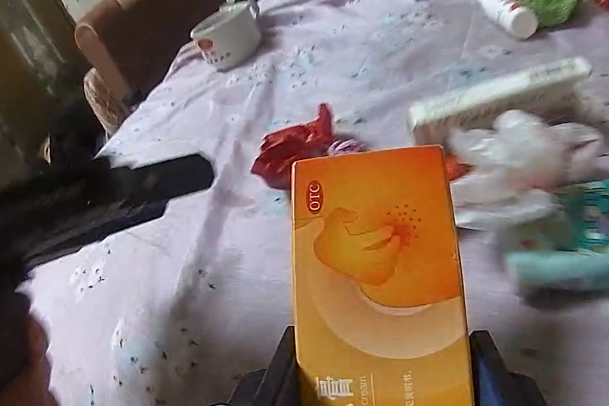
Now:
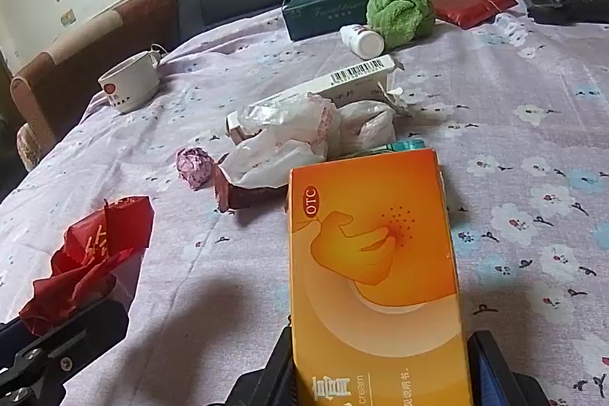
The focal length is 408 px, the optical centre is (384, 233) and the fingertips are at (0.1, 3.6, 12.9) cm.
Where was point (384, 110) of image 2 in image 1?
[597, 137]
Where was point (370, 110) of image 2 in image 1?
[583, 137]
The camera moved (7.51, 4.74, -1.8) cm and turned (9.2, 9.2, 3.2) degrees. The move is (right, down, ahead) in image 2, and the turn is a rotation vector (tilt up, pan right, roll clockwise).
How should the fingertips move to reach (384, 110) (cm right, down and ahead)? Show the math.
In image 1: (597, 137)
Lens distortion: too large to triangulate
Depth ≈ 22.3 cm
Right of the camera ≈ 0.0 cm
Down from the camera ≈ -7.0 cm
From the fingertips = (right, down, depth) − fingertips = (0.0, -7.0, 22.3) − (0.1, 3.6, 12.9) = (-0.1, -10.6, 9.4) cm
Between the fingers? no
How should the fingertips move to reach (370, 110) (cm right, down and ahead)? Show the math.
In image 1: (583, 137)
Lens distortion: too large to triangulate
Depth ≈ 22.1 cm
Right of the camera ≈ -0.8 cm
Down from the camera ≈ -6.9 cm
From the fingertips = (right, down, depth) − fingertips = (-0.8, -6.9, 22.1) − (0.1, 3.6, 12.9) = (-0.9, -10.5, 9.2) cm
Between the fingers? no
